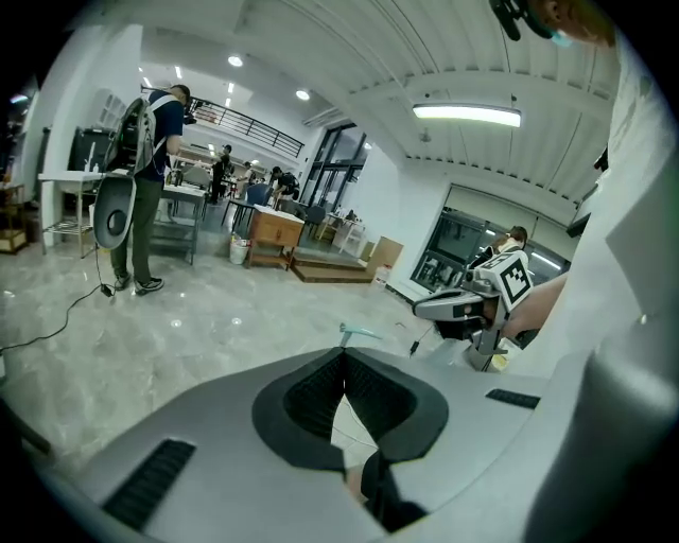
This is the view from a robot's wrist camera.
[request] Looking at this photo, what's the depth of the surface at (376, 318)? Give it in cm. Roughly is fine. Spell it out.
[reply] Two hundred three centimetres
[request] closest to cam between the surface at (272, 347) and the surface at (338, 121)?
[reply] The surface at (272, 347)
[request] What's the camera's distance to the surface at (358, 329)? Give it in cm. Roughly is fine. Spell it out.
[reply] Forty-four centimetres
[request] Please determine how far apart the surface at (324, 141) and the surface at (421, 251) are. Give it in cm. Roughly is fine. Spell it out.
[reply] Five hundred ninety-seven centimetres
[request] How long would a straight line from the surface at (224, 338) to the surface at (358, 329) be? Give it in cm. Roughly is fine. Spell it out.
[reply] One hundred centimetres
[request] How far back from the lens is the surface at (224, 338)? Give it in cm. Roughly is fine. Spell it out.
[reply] Eighty-nine centimetres
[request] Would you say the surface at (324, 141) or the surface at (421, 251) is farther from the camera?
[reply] The surface at (324, 141)
